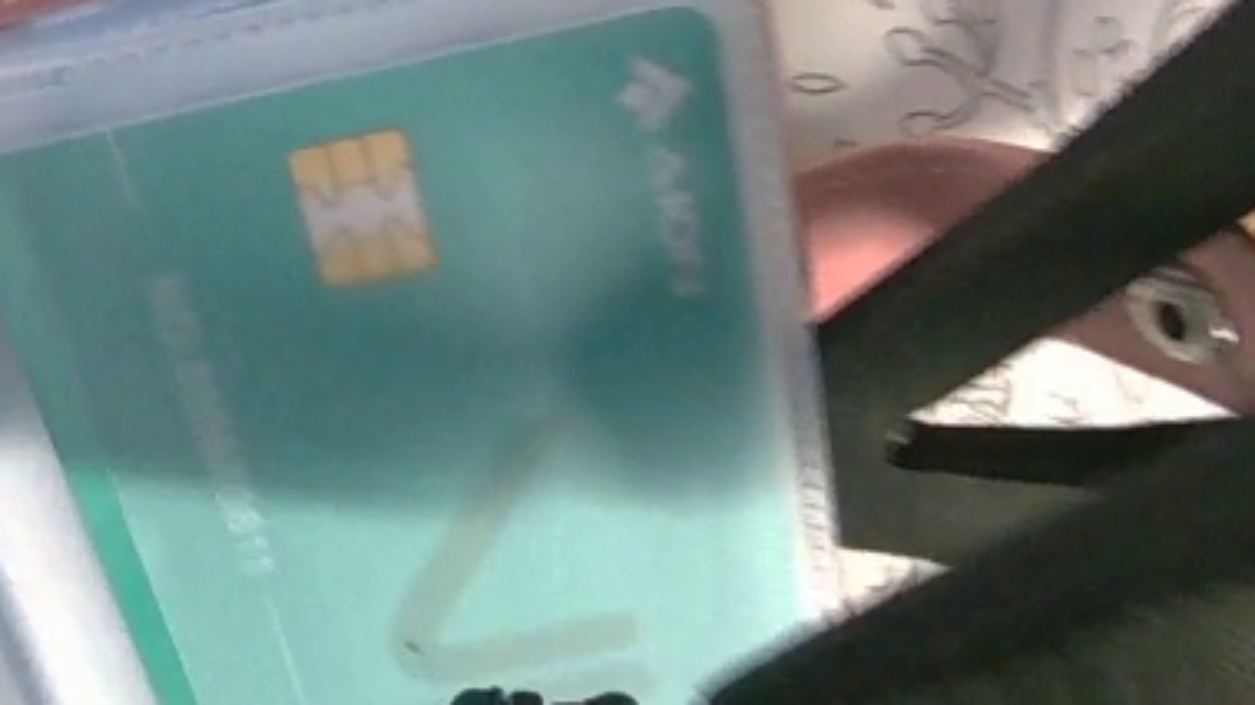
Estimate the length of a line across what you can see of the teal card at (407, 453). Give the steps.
Real size ≈ 5.6 cm
Edges: (106, 571), (763, 315)
Size in the image = √((763 - 106)² + (571 - 315)²) = 705 px
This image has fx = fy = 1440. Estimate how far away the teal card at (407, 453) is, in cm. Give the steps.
Depth = focal length × real size / size in the image = 1440 × 5.6 / 705 = 11.4 cm
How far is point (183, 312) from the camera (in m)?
0.105
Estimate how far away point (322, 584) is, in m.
0.114
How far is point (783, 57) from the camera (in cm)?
14.1
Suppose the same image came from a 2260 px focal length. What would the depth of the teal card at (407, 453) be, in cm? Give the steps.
Depth = focal length × real size / size in the image = 2260 × 5.6 / 705 = 18.0 cm
